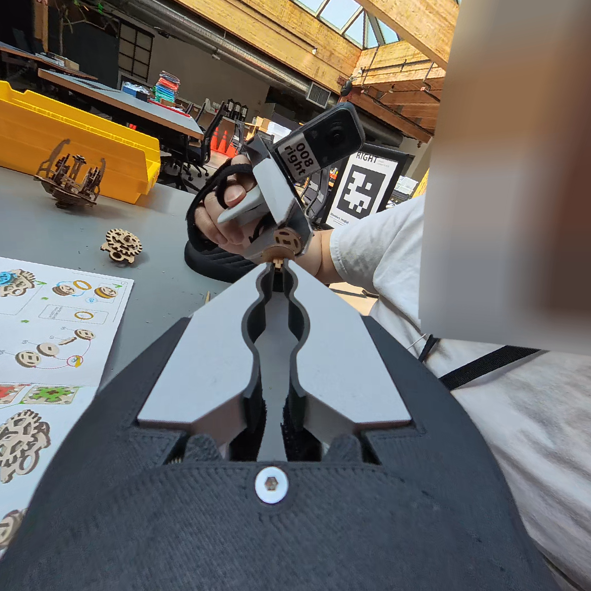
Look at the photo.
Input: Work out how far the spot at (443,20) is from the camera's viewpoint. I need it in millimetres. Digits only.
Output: 3892
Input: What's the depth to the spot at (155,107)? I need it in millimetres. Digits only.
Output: 1931
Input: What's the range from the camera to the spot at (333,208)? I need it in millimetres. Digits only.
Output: 1027
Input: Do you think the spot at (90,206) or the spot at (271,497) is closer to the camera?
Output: spot at (271,497)
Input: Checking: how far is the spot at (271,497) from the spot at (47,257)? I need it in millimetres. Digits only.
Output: 369
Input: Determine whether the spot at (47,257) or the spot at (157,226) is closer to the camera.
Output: spot at (47,257)
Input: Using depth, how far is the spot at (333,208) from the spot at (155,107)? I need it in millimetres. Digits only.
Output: 1779
